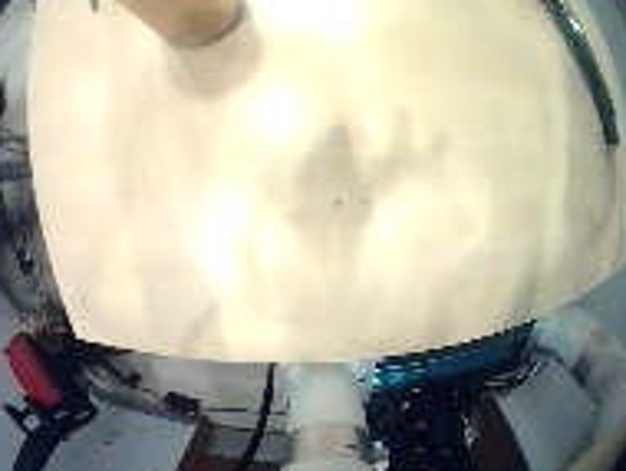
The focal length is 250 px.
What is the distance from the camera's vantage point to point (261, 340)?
287mm

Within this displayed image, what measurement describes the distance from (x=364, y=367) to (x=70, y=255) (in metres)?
0.455

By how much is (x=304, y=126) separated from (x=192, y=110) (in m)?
0.120

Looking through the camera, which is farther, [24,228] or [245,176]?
[24,228]

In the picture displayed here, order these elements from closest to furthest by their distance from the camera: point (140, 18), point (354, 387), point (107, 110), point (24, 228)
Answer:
1. point (140, 18)
2. point (107, 110)
3. point (354, 387)
4. point (24, 228)

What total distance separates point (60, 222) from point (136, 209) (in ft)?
0.488

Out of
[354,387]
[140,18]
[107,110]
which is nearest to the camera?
[140,18]

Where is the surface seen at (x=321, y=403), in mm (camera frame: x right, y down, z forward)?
(20, 188, 254)

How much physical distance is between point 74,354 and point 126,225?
1565 mm

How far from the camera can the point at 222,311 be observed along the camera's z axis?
0.275 metres

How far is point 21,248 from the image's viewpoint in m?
0.963

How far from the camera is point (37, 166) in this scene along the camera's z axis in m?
0.203

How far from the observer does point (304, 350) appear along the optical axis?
292 mm

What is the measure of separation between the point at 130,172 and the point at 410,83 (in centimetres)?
32.6

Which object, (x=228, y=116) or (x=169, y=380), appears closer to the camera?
(x=228, y=116)

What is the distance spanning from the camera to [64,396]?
0.611 meters

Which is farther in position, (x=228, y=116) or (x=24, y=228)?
(x=24, y=228)

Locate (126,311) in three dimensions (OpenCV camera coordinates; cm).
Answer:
(-24.9, 11.3, 26.8)

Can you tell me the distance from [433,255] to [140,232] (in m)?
0.338

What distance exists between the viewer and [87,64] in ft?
0.598

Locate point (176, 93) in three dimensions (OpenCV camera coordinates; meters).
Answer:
(-0.138, -0.156, 0.211)

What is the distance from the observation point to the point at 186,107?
0.216m

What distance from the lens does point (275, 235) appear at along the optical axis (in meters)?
0.257
